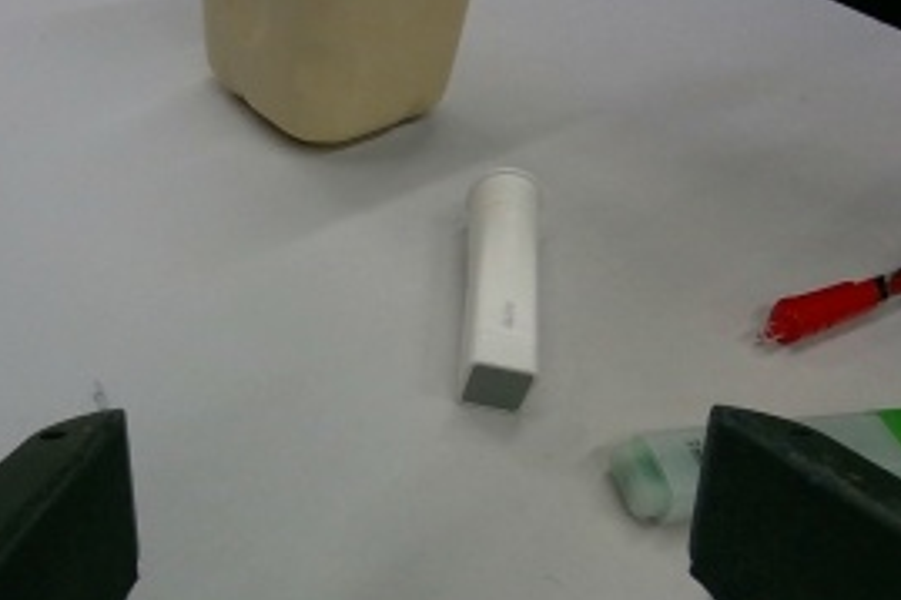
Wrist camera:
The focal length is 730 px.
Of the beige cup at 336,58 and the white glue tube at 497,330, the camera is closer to the white glue tube.
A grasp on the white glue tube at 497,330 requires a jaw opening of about 2.0 centimetres.
